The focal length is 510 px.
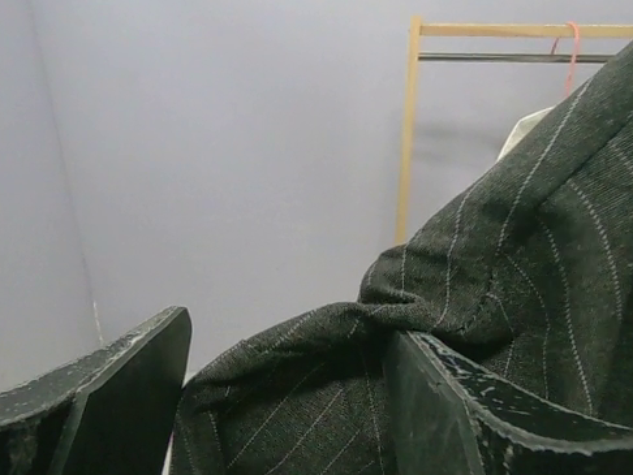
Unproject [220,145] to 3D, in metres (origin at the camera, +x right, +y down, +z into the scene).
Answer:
(-0.146, -0.141, 0.782)

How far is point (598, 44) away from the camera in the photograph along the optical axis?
0.739 meters

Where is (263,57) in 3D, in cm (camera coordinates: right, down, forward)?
(-7.6, -25.8, 74.1)

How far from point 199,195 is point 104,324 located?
297 mm

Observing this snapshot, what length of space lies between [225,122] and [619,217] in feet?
2.301

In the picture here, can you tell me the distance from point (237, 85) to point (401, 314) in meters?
0.687

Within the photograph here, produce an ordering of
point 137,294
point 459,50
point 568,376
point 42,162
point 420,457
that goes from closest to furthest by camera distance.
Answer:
1. point 420,457
2. point 568,376
3. point 42,162
4. point 459,50
5. point 137,294

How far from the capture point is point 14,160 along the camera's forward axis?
0.597 metres

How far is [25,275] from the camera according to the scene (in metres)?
0.604

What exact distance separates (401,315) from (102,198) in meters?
0.760

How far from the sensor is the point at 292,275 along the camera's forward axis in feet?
2.913

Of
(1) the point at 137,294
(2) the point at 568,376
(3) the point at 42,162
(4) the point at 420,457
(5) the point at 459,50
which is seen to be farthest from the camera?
(1) the point at 137,294

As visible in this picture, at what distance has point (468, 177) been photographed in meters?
0.859

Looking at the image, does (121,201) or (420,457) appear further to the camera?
(121,201)

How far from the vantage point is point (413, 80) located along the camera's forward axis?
648 mm

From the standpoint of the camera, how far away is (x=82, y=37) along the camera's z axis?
69.7cm

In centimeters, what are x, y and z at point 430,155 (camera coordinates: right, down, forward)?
(18.4, -13.2, 83.5)

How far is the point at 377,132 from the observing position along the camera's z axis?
31.74 inches

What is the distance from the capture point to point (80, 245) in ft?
2.633

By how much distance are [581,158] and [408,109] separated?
56.1 centimetres

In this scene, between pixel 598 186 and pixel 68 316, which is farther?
pixel 68 316

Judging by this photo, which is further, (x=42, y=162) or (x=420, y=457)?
(x=42, y=162)

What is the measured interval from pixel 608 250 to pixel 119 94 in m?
0.737
